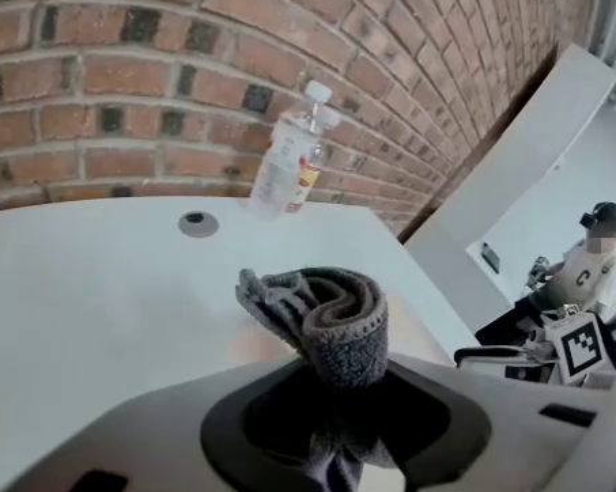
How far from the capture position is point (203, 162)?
1.037 feet

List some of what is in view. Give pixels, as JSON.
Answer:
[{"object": "cloth", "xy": [336, 313]}]

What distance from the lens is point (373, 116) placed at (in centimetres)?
39.3

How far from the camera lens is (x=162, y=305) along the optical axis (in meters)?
0.203

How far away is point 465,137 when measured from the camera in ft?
2.056

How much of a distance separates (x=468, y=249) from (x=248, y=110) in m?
1.056

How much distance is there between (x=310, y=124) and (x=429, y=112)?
42.1cm

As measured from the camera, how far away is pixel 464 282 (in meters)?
0.815

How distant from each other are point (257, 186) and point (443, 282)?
1001mm

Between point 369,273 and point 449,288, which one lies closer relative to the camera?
point 369,273

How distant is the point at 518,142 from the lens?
21.82 inches

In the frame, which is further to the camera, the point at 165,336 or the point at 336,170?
the point at 336,170

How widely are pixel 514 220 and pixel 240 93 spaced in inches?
73.81

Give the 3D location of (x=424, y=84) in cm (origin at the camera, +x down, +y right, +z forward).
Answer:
(-38.9, 26.0, 36.5)

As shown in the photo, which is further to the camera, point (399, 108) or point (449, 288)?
point (449, 288)

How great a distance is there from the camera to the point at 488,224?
0.708m

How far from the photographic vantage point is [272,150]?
28.3cm

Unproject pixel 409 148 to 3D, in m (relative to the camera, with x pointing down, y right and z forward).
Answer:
(-0.300, 0.299, 0.539)
